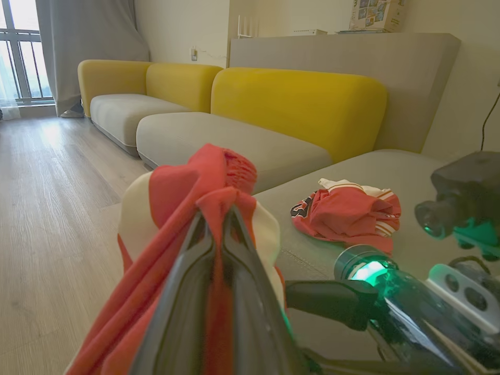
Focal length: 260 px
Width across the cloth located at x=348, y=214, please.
11.6 cm.
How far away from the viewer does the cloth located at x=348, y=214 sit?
46.5 cm.
